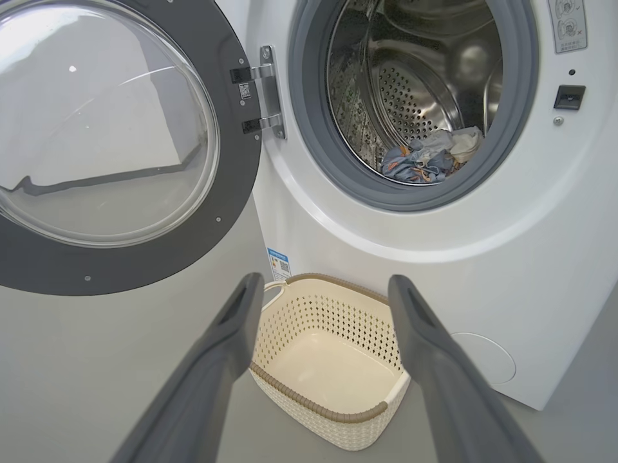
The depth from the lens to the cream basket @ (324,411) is 36.6 cm.
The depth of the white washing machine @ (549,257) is 34.0 cm.
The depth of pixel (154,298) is 81.8 cm.
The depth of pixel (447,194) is 40.5 cm.
